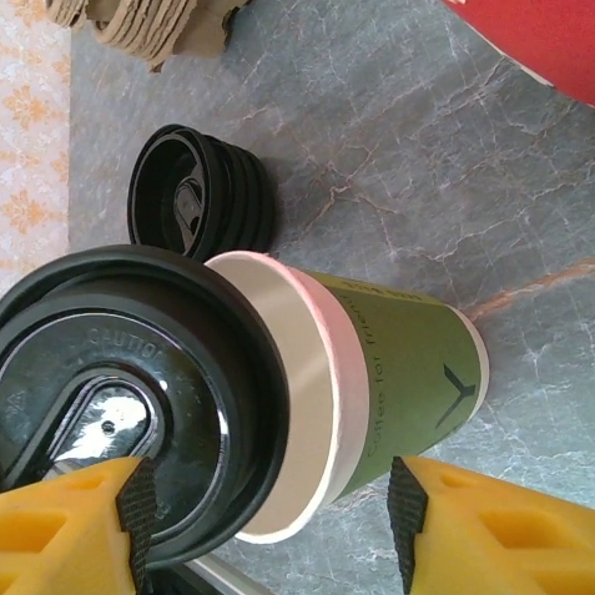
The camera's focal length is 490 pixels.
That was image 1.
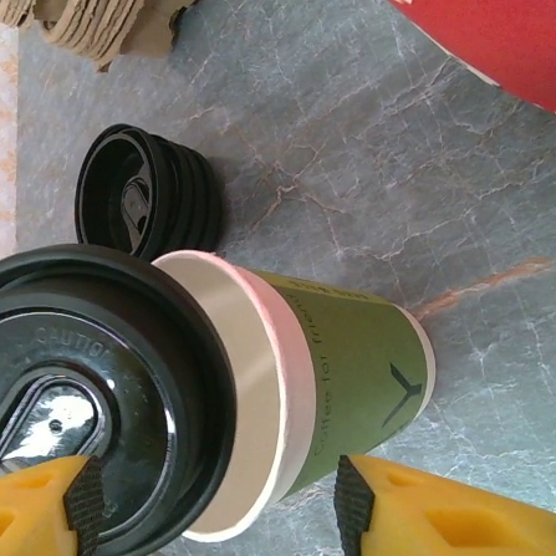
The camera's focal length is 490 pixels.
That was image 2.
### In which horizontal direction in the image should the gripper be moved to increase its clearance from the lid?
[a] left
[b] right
[b]

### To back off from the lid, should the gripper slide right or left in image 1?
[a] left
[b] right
[b]

